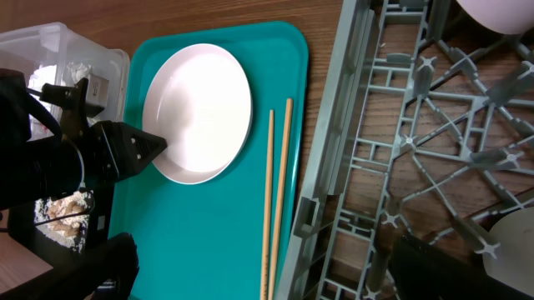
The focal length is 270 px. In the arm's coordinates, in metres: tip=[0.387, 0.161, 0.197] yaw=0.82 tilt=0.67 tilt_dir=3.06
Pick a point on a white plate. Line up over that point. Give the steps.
White plate: pixel (197, 111)
Where the gripper would land: (352, 197)
Error right in the picture: about -0.201 m
Error up in the picture: about 0.107 m
Picture right, in the arm's axes = (cos(yaw), sin(yaw)) = (cos(0.82), sin(0.82)) = (0.682, 0.731)
Picture up, in the arm's axes = (-sin(yaw), cos(yaw)) = (-0.731, 0.682)
Move = error right * picture right + error up * picture up = -0.201 * (0.682, 0.731) + 0.107 * (-0.731, 0.682) = (-0.215, -0.074) m
Target = tip + move = (0.387, 0.161) + (-0.215, -0.074) = (0.172, 0.087) m
Distance to move = sqrt((-0.215)^2 + (-0.074)^2) = 0.227 m
Lined up before the move (within 0.02 m)? 0.227 >= 0.02, so no
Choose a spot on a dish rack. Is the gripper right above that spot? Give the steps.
Dish rack: pixel (373, 75)
Where the gripper would land: (352, 197)
Error right in the picture: about 0.023 m
Error up in the picture: about 0.120 m
Picture right, in the arm's axes = (cos(yaw), sin(yaw)) = (cos(0.82), sin(0.82)) = (0.682, 0.731)
Picture up, in the arm's axes = (-sin(yaw), cos(yaw)) = (-0.731, 0.682)
Move = error right * picture right + error up * picture up = 0.023 * (0.682, 0.731) + 0.120 * (-0.731, 0.682) = (-0.072, 0.099) m
Target = tip + move = (0.387, 0.161) + (-0.072, 0.099) = (0.315, 0.260) m
Distance to move = sqrt((-0.072)^2 + 0.099^2) = 0.122 m
Lined up (within 0.02 m)? 0.122 >= 0.02, so no
